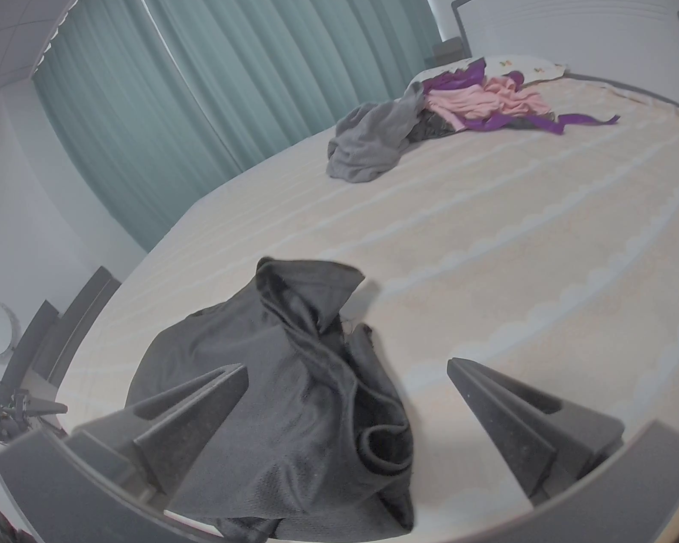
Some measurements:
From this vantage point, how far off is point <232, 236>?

It's 437 millimetres away.

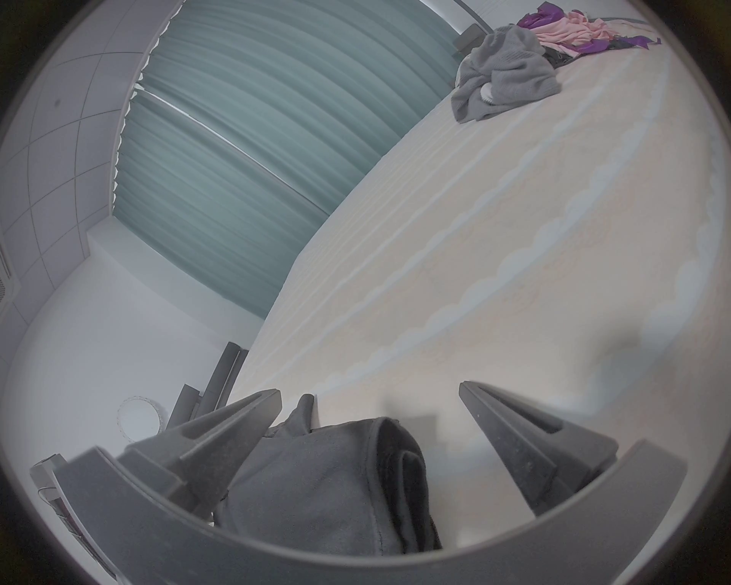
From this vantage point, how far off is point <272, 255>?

It's 1726 millimetres away.

